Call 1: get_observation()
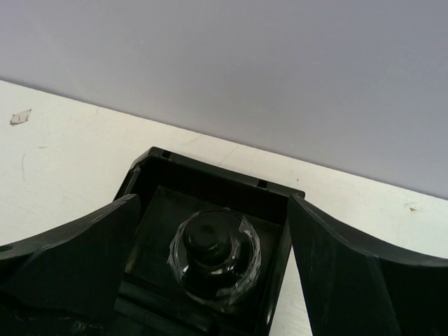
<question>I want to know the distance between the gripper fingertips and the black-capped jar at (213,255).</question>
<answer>1.1 inches</answer>
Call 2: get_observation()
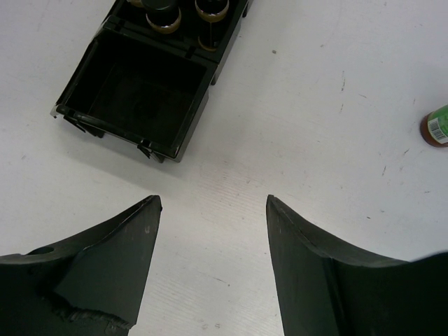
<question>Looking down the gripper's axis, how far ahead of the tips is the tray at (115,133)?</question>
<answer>5.2 inches</answer>
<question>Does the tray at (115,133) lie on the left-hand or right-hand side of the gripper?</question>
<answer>left</answer>
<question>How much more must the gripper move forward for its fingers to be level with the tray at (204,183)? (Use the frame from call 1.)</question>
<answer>2.8 inches</answer>
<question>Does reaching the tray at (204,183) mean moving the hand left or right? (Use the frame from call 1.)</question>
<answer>left</answer>
